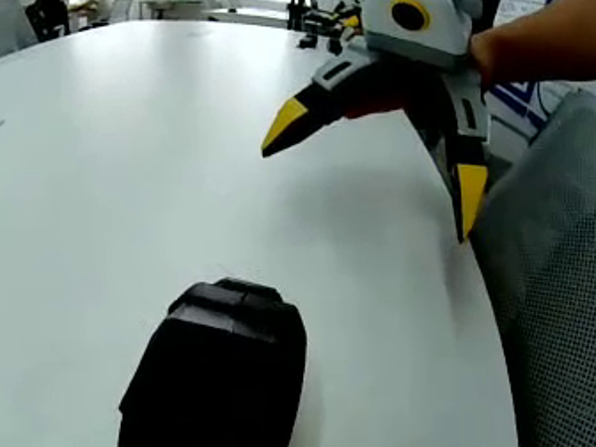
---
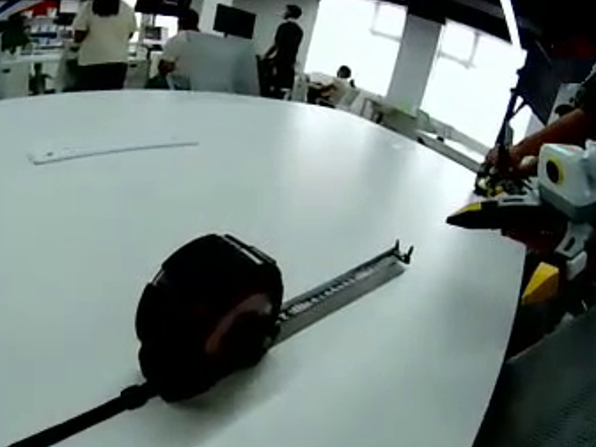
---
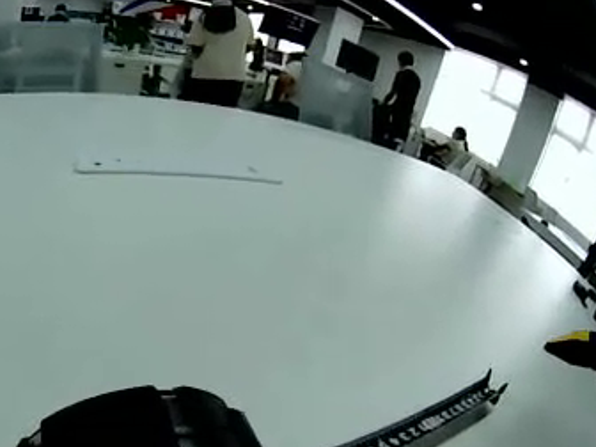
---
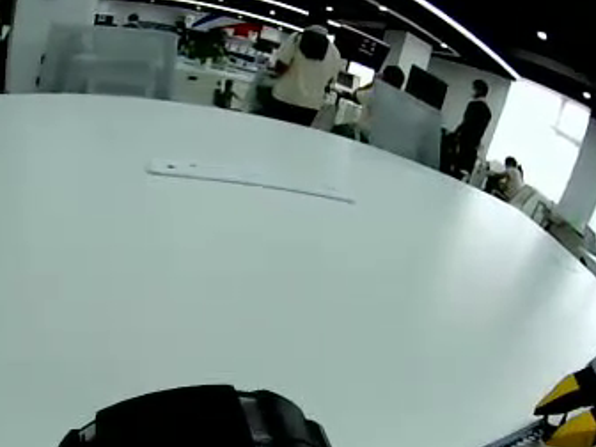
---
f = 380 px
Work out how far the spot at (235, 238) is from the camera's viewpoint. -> Approximately 32.2 cm.
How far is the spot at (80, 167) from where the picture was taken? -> Approximately 36.7 cm.
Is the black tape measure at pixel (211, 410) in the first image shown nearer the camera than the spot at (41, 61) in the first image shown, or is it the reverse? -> The black tape measure at pixel (211, 410) in the first image shown.
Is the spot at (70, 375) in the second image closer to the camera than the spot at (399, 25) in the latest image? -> Yes.
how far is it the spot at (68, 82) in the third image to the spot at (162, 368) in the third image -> Approximately 119.5 cm.
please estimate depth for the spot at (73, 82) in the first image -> Approximately 54.4 cm.
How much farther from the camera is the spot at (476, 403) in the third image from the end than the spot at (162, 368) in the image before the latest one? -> 6.7 cm.
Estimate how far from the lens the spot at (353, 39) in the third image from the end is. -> Approximately 561.4 cm.
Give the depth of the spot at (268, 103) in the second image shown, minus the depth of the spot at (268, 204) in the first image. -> 95.9 cm.
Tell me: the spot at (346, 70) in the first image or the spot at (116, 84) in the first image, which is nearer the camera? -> The spot at (346, 70) in the first image.
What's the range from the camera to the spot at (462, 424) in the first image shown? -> Approximately 17.2 cm.
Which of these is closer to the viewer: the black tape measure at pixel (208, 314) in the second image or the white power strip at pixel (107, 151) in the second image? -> The black tape measure.
